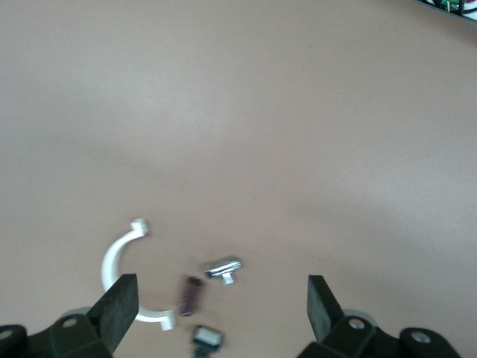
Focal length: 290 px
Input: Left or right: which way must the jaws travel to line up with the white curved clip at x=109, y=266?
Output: Left.
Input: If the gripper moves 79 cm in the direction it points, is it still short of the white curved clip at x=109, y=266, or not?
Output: No.
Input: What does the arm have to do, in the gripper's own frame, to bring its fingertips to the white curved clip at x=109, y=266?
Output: 22.0 cm to the left, 11.6 cm down and 33.1 cm forward.
